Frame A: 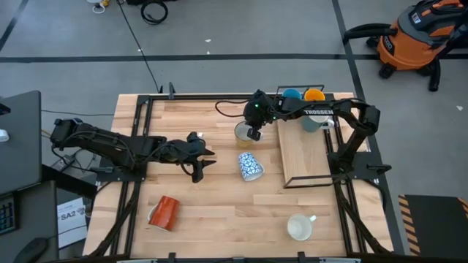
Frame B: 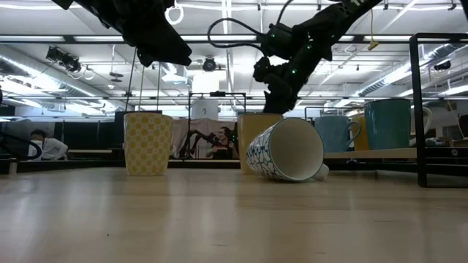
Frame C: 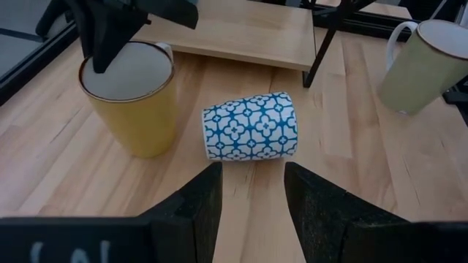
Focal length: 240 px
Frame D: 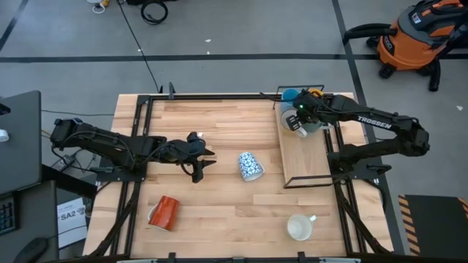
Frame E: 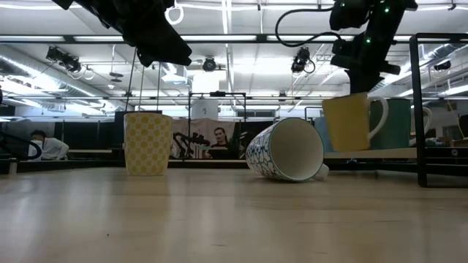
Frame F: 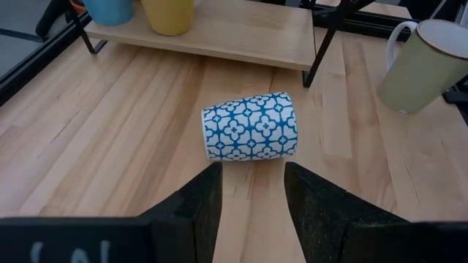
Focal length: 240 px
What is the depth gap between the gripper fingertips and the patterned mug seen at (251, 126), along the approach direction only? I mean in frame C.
156 mm from the fingertips.
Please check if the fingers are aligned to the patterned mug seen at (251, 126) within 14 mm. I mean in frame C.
no
